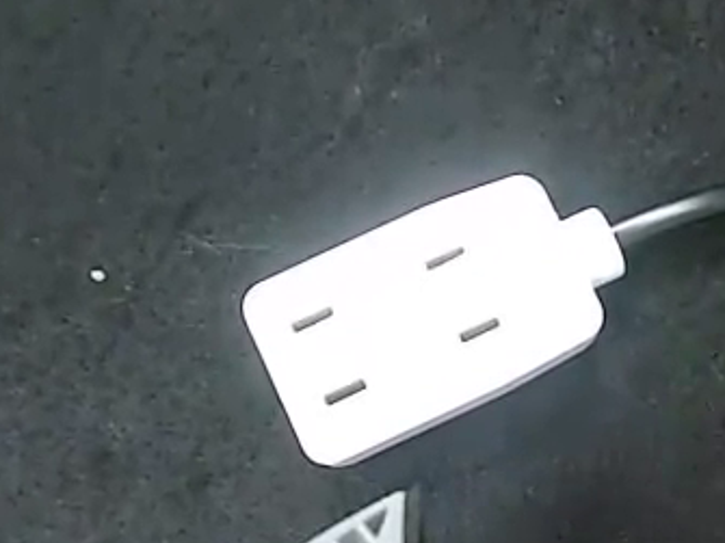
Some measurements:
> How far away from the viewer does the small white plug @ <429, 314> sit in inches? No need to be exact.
~6 in.
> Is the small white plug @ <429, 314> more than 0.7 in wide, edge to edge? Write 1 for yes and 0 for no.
1
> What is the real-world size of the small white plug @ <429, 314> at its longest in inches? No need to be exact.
~2 in.
